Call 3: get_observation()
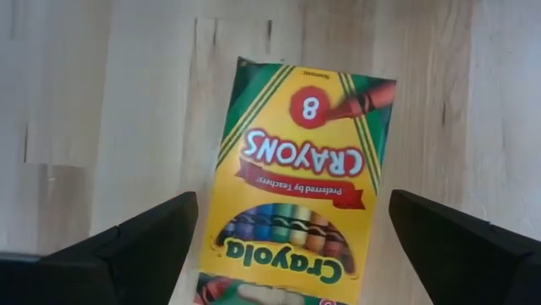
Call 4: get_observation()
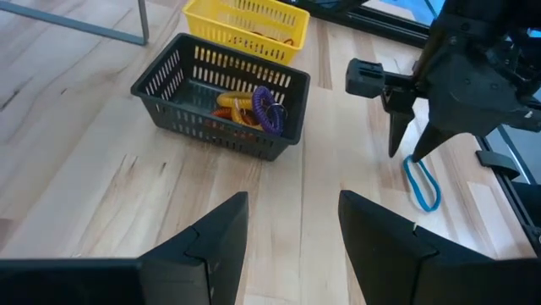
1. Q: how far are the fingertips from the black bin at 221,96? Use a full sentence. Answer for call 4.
The Euclidean distance from the gripper fingertips to the black bin at 221,96 is 22.4 cm.
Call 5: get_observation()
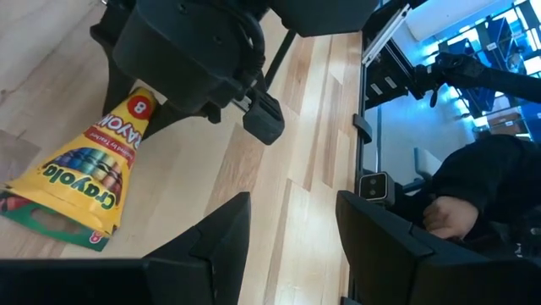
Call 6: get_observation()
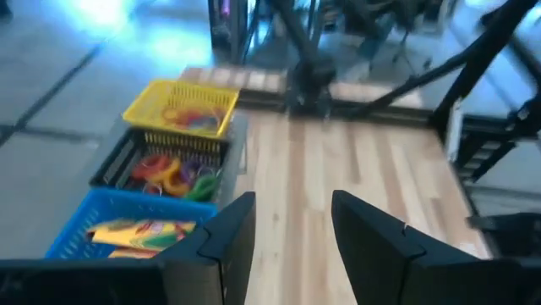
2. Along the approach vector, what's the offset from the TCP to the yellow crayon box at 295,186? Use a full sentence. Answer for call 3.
Along where the gripper points, the separation between its tips and the yellow crayon box at 295,186 is 0.9 cm.
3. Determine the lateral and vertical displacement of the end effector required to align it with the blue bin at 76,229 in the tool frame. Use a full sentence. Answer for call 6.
To face the blue bin at 76,229 head-on, the hand should translate 25.5 cm left and 14.6 cm down.
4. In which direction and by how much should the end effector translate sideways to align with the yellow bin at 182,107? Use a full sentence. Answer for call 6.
For the fingers to line up with the yellow bin at 182,107, the hand should shift 16.2 cm left.
